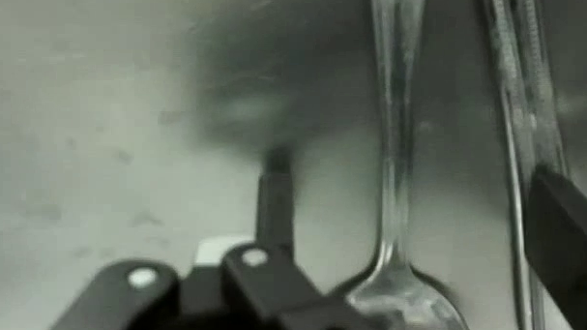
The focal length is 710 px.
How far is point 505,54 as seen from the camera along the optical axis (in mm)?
165

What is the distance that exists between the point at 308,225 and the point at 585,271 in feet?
0.223

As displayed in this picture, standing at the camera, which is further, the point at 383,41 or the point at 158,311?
the point at 383,41

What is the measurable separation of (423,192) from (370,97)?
2.9 centimetres

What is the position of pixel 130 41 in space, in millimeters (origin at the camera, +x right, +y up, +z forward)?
(-37, 28, 160)

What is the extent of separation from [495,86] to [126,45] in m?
0.087

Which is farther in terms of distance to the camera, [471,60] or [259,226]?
[471,60]

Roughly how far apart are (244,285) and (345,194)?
0.067 metres

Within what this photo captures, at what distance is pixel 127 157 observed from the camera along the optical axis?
17.2 cm

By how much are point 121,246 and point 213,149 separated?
36 mm

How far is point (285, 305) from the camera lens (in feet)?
0.341

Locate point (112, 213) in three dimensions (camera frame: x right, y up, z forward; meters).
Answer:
(-0.046, -0.012, 0.178)

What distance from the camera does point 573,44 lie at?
0.164 metres

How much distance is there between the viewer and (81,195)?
176 mm

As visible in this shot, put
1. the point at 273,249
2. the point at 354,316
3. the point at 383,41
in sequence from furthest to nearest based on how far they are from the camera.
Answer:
1. the point at 383,41
2. the point at 273,249
3. the point at 354,316

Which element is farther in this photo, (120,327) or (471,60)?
(471,60)

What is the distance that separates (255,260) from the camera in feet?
0.404

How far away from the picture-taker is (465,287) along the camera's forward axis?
0.627 ft

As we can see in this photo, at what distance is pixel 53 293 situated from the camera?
0.616 feet

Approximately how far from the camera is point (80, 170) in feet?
0.568

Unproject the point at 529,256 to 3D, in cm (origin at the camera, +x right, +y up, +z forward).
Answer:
(5.5, -2.1, 16.8)

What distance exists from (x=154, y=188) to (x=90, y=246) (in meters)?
0.024

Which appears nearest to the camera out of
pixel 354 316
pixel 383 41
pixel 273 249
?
pixel 354 316
